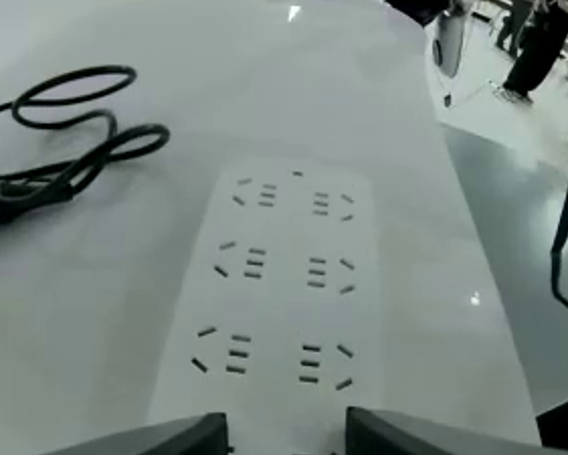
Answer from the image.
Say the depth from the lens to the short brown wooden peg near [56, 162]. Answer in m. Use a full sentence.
This image doesn't seem to have a short brown wooden peg in it.
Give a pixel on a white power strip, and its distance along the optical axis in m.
[281, 282], 0.137 metres
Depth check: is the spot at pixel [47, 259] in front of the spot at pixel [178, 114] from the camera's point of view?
yes
